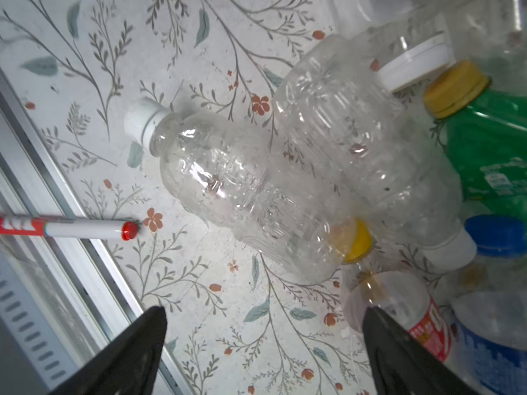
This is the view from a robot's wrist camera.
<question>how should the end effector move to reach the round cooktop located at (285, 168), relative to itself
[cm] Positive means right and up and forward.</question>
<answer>can't see any round cooktop</answer>
<question>Can the camera see the green bottle right now? Write 1 for yes and 0 for no.</question>
<answer>1</answer>
<question>What's the planar correction from the current tool axis to the blue-capped bottle located at (508, 325)? [cm] Count right and up as positive.</question>
<answer>[16.0, -4.9]</answer>
